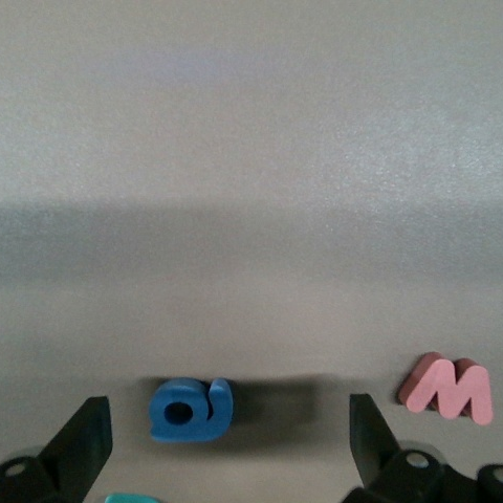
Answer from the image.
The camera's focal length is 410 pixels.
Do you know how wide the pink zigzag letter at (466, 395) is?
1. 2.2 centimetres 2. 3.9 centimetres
1

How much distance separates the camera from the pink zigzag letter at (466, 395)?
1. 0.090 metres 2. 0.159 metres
2

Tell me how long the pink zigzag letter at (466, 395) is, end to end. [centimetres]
3.2 centimetres

